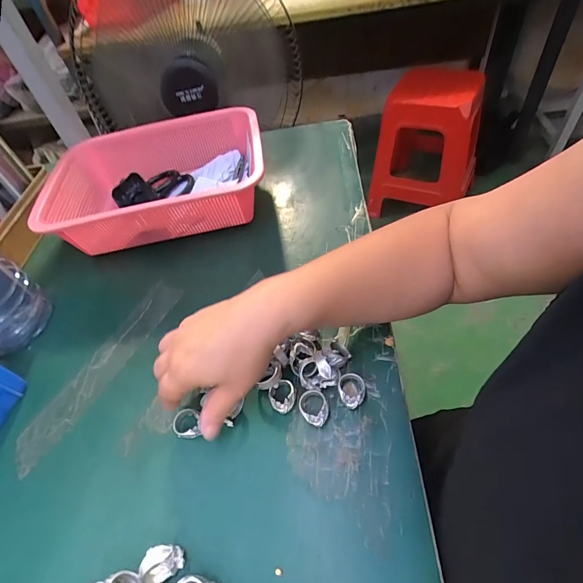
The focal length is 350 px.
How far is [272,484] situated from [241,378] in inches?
3.80

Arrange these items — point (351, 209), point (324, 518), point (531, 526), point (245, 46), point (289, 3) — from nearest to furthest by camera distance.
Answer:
point (531, 526) < point (324, 518) < point (351, 209) < point (245, 46) < point (289, 3)

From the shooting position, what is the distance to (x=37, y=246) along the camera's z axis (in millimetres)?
522

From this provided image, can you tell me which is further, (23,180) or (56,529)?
(23,180)

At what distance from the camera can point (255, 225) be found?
19.64 inches

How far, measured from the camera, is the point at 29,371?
1.304 ft

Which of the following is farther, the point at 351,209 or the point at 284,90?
the point at 284,90

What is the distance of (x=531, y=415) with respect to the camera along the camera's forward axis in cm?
18.9

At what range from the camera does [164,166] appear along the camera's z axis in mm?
585

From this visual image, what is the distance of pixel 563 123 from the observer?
5.419 feet

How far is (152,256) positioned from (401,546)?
422mm

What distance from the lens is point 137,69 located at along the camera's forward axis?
61.9 cm

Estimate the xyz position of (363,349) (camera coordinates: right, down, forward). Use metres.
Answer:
(0.072, 0.058, 0.351)

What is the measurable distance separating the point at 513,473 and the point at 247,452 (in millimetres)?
198

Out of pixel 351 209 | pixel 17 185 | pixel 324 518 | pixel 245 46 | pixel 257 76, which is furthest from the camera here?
pixel 257 76

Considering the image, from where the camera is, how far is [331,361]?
1.070 ft

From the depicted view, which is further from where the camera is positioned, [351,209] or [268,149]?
[268,149]

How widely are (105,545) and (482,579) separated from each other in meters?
0.270

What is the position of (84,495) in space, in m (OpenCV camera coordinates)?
(-0.180, 0.178, 0.308)

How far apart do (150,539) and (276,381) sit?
154mm

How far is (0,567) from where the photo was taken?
0.929 ft

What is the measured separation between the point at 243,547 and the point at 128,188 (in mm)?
475

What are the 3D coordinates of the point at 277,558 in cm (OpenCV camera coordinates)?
(-1.0, 19.2, 25.5)
